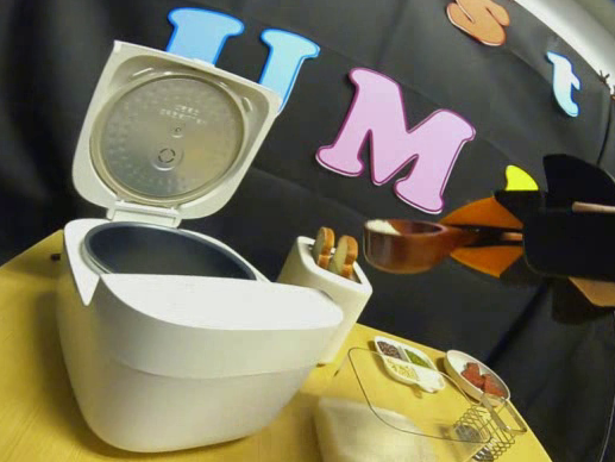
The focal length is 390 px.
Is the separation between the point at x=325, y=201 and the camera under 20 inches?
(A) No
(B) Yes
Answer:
A
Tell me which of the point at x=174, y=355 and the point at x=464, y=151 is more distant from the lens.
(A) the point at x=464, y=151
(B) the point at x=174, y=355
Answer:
A
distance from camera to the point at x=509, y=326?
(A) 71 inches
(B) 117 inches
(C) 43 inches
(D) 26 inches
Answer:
C
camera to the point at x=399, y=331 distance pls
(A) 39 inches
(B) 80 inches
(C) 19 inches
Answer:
A
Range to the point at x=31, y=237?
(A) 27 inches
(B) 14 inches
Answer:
A
